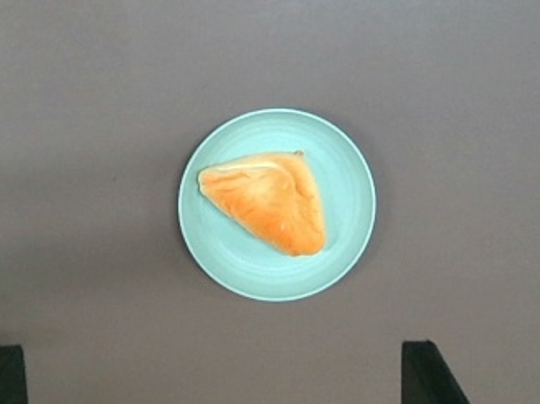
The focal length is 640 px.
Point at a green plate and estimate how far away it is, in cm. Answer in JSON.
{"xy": [236, 259], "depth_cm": 65.7}
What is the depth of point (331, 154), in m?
0.65
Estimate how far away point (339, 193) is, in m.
0.65
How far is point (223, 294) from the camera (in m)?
0.67
